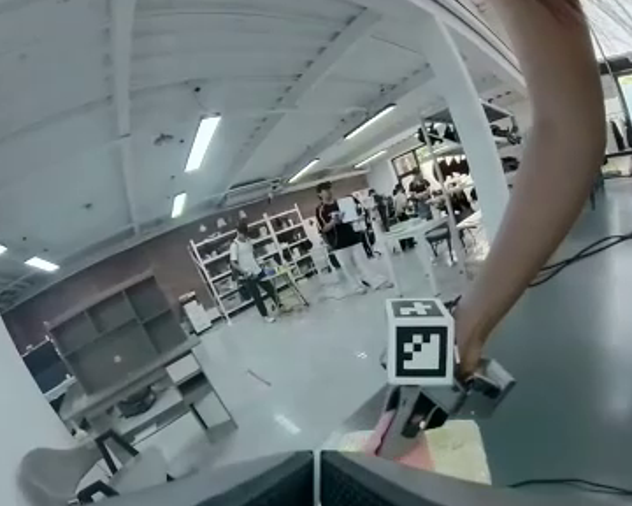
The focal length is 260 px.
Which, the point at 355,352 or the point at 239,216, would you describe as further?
the point at 239,216

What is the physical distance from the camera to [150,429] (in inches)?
57.46

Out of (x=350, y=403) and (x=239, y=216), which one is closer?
(x=350, y=403)

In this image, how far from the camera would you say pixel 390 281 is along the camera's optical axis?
151.87 inches

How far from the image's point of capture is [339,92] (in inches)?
143.77

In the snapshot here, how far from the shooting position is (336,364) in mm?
2119

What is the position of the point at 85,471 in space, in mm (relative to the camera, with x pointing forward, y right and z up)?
(711, -1114, -954)

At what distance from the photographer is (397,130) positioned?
15.643 ft

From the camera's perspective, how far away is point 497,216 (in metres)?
2.184

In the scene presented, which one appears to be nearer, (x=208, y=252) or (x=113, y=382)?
(x=113, y=382)

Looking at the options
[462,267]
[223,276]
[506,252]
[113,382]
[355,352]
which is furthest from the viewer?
[223,276]

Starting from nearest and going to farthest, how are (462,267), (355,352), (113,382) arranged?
(113,382), (355,352), (462,267)

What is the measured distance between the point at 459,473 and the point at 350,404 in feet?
4.704

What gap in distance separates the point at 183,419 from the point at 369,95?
4.985 metres

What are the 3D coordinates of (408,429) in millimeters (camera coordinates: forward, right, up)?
(242, 106, -192)

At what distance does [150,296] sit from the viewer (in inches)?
69.00

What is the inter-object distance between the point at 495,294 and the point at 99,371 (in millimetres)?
2324

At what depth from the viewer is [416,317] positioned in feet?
0.795

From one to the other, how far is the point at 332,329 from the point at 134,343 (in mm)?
2026

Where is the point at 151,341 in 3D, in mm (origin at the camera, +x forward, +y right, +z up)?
(1702, -1239, -615)

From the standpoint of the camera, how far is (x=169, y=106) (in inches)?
96.86

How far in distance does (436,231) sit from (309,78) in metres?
2.806

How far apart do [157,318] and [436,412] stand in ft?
6.658
